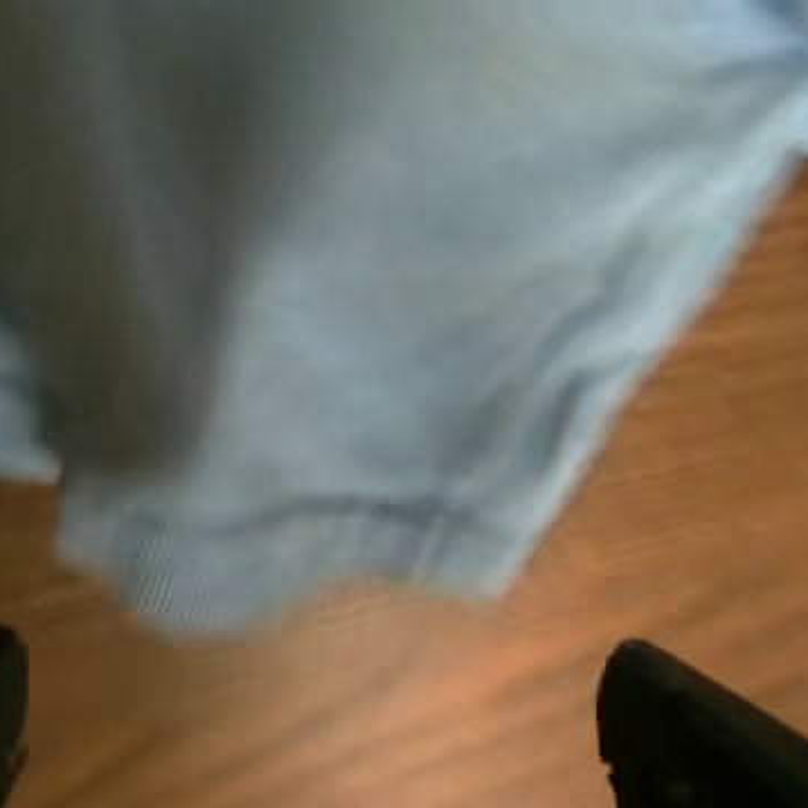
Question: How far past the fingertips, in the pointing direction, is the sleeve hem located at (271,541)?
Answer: 2.9 centimeters

